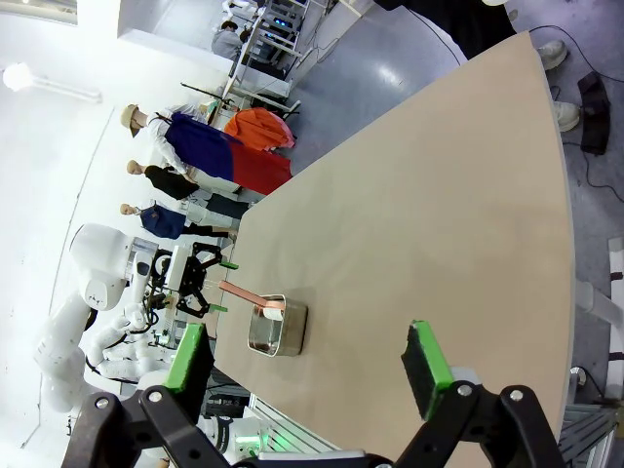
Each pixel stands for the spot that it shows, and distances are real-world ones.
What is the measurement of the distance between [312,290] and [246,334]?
368 mm

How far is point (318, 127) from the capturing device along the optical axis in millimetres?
3208

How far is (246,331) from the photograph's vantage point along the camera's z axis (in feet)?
3.22

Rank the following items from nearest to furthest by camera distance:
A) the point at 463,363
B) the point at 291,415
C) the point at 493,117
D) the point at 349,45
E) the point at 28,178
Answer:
the point at 463,363, the point at 493,117, the point at 291,415, the point at 349,45, the point at 28,178

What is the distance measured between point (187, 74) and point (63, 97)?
1916 millimetres

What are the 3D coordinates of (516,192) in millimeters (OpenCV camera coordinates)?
(230, -55, 353)

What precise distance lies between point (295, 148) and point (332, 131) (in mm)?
796

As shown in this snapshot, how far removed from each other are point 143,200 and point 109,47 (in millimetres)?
2065

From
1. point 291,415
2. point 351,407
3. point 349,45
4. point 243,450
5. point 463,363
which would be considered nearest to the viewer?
point 463,363

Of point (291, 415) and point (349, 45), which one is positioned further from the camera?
point (349, 45)

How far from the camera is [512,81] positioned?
0.38m

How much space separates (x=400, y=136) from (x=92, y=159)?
15.251 ft

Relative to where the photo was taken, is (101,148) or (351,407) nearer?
(351,407)

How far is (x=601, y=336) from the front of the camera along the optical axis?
80.3 cm

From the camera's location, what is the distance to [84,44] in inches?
120.78

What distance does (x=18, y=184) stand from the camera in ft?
11.03

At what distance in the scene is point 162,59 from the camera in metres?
3.53

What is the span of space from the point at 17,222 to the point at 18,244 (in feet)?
0.90

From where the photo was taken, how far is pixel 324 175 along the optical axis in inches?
31.68

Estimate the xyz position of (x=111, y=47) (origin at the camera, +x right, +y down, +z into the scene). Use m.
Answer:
(-2.371, -2.270, 3.216)

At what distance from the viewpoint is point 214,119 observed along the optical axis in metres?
4.02

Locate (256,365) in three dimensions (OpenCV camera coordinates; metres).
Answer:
(-0.144, 0.315, 0.850)

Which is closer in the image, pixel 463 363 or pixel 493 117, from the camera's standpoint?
pixel 463 363
